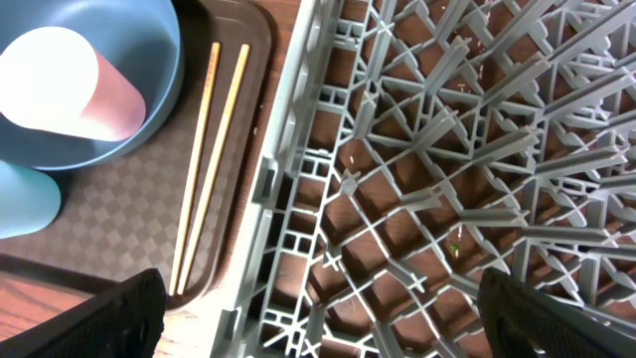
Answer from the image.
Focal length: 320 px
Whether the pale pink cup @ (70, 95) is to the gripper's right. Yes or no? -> no
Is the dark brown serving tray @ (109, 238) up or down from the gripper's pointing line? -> Shift down.
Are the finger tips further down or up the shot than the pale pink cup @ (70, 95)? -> The finger tips are further down in the shot.
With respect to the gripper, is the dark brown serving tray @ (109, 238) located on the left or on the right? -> Left, judging by the image.
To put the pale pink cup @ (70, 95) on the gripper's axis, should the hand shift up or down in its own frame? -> Shift up.
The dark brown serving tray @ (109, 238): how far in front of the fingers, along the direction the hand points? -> The dark brown serving tray @ (109, 238): 17.5 centimetres.
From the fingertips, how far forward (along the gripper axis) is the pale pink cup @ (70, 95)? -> Roughly 15.4 centimetres.
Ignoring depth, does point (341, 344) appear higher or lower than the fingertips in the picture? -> Point (341, 344) is lower in the picture.
